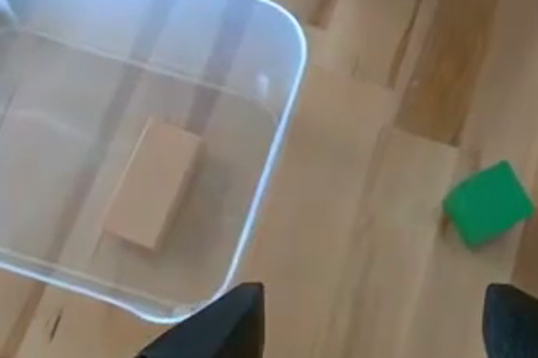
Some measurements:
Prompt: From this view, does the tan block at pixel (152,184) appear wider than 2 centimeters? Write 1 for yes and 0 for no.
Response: 1

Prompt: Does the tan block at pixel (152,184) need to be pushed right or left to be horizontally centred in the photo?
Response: Right

